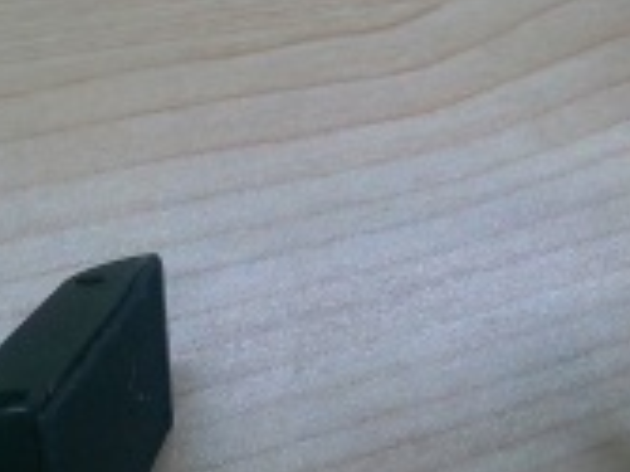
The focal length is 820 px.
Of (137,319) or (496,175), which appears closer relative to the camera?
(137,319)

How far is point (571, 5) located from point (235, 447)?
3.85 inches

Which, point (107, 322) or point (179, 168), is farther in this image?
point (179, 168)

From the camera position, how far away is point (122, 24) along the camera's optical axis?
13.7 cm

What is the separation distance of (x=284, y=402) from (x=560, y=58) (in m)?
0.08

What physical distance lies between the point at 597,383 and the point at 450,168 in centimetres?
3.9

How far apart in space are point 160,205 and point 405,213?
0.118 ft

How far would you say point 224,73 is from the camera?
0.13 m

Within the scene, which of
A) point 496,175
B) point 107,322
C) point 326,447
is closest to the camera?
point 107,322

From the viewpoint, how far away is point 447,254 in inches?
4.69

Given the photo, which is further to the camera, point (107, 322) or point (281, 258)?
point (281, 258)

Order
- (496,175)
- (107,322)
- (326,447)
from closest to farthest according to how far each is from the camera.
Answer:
(107,322) < (326,447) < (496,175)

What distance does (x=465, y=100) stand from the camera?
133 millimetres

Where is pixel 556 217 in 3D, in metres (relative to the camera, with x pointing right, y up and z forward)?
(0.037, 0.003, 0.123)

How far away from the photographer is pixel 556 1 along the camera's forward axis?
5.75 inches

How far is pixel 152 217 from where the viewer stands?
11.9 cm

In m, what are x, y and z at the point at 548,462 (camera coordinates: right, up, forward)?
(0.031, -0.030, 0.105)

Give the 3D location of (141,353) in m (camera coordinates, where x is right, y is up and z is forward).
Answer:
(-0.017, -0.012, 0.081)

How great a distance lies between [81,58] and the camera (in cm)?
13.3

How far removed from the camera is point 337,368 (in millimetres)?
109

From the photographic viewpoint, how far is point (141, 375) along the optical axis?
8.1 centimetres

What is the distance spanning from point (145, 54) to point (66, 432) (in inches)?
3.28
